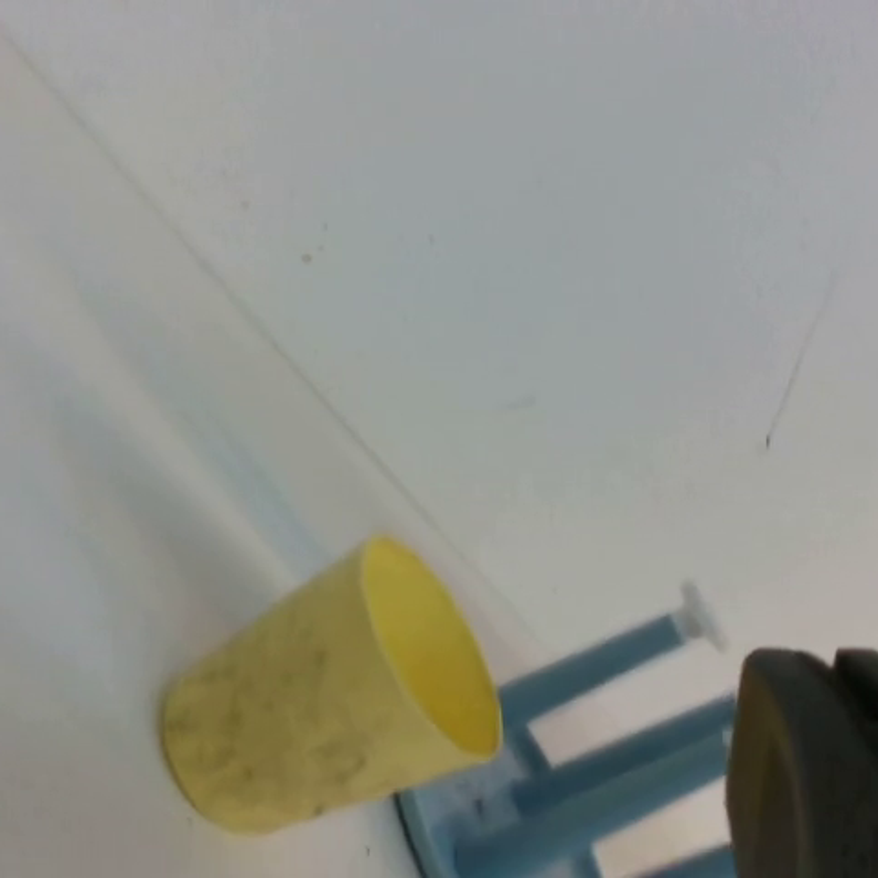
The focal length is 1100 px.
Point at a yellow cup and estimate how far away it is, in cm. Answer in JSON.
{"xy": [353, 695], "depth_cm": 29.2}
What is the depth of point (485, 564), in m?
0.673
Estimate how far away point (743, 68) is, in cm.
52.0
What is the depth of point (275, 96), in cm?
51.5
